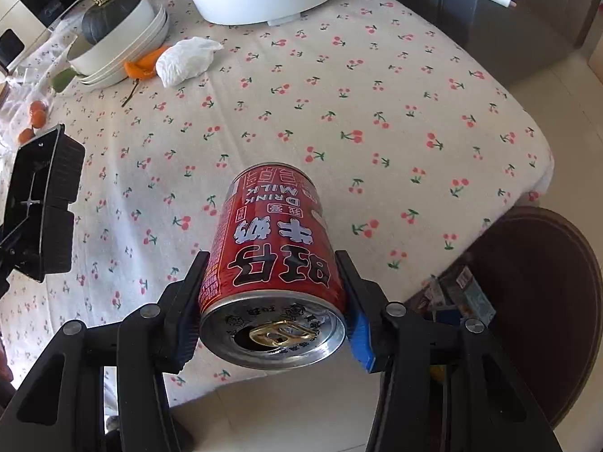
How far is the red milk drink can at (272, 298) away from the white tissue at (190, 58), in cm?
27.7 centimetres.

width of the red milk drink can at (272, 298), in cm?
4.5 centimetres.

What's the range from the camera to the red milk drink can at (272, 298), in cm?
7.4 centimetres.

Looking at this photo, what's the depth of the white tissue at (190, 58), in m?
0.271 metres.

